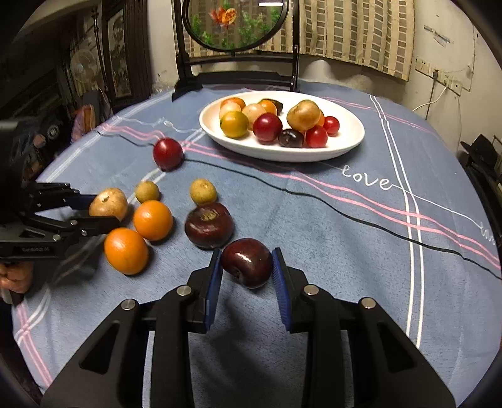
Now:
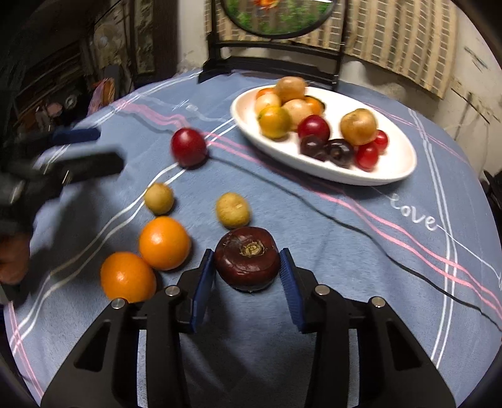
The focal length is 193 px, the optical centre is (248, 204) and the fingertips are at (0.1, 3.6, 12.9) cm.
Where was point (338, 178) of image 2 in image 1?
[287, 158]
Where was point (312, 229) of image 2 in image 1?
[267, 198]
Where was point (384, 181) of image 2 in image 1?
[331, 155]
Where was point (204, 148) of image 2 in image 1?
[180, 152]
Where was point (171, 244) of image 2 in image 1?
[157, 217]
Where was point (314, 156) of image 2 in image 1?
[267, 144]
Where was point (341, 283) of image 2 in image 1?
[295, 236]
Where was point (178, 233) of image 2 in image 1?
[162, 208]
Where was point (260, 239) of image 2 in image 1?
[215, 209]
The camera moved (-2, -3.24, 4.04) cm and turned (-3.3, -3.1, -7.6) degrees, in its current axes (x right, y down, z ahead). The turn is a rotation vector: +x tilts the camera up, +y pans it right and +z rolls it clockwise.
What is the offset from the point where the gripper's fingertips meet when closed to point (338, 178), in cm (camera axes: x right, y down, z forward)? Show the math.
Match in image 1: (287, 158)
Lens distortion: too large to triangulate
Depth by eye ~ 15.1 cm
Right of the camera ~ 7.7 cm
Down from the camera ~ -2.3 cm
From the fingertips = (right, down, depth) - fingertips = (7.7, -2.3, 15.1) - (0.1, 3.6, 12.9) = (7.6, -5.9, 2.2) cm
If I closed now, would that point be between the fingertips? no
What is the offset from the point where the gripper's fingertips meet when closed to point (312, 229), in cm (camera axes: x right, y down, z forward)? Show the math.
Match in image 1: (267, 198)
Lens distortion: small
Without the rotation = (267, 198) rotated by (3.3, 3.1, 7.6) degrees = (279, 190)
Disparity in y = 190 - 229 = -39 px
Pixels from centre = 190 - 204 = -14 px
Depth = (focal length * move down - pixels from centre * move ahead) / disparity = (193 * (-3.24) - (-14) * 4.04) / (-39) = (-625.32 - (-56.56)) / (-39) = -568.76 / (-39) = 14.6 cm
Right of the camera ~ 5.0 cm
Down from the camera ~ 1.9 cm
From the fingertips = (right, down, depth) - fingertips = (5.0, 1.9, 14.6) - (0.1, 3.6, 12.9) = (4.9, -1.7, 1.7) cm
If I closed now, would that point be between the fingertips? no
